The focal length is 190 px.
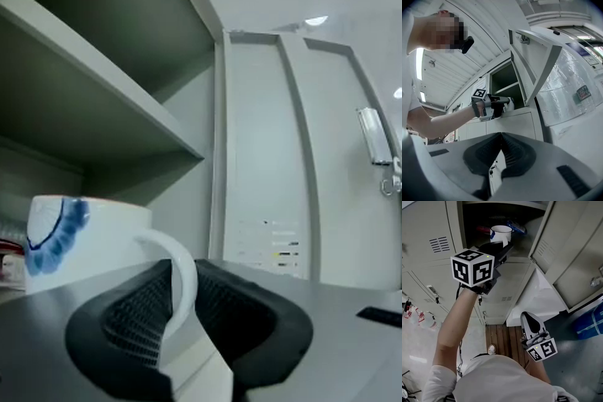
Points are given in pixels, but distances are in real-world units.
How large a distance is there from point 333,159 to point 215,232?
0.161 m

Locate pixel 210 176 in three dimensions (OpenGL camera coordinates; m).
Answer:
(0.013, 0.033, -0.257)

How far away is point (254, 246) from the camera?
19.4cm

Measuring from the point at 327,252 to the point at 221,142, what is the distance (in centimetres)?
16.8

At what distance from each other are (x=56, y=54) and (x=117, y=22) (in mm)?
232

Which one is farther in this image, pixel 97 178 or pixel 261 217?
pixel 97 178

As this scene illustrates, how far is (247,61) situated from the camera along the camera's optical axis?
242 mm

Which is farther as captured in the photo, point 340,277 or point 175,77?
point 175,77

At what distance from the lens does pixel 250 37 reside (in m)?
0.244

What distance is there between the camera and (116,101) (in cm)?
13.8

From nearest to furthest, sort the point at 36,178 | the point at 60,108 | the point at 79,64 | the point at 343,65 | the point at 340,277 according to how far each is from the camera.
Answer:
the point at 79,64 < the point at 60,108 < the point at 340,277 < the point at 343,65 < the point at 36,178

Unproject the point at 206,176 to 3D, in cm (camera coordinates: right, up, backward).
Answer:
(0.8, 3.4, -26.0)

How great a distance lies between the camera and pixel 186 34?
0.243 m

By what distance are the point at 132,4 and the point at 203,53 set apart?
0.154m

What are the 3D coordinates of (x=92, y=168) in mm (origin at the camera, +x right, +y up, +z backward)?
(-262, 73, -398)

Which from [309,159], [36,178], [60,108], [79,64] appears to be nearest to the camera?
[79,64]

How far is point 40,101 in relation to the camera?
13.0cm

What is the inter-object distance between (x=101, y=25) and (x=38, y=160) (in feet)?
1.015

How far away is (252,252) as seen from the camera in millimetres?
193

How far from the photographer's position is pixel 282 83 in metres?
0.227

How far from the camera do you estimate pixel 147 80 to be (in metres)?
0.337

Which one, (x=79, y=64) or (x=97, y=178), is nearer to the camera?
(x=79, y=64)

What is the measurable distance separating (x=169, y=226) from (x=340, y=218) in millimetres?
215
